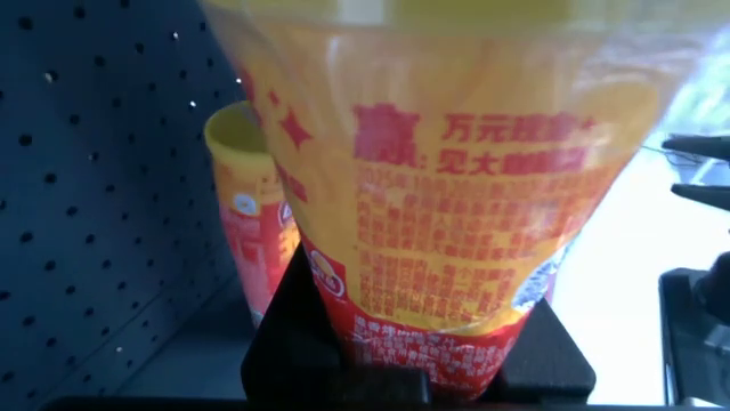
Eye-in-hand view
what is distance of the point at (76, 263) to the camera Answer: 22.7 centimeters
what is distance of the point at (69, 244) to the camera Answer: 22.0 centimeters
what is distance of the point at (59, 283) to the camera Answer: 22.1 centimeters
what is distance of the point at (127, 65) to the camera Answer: 22.2 centimeters
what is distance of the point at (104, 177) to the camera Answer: 22.8 centimeters
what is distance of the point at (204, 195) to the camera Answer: 31.1 centimeters
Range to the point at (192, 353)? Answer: 32.2 centimeters
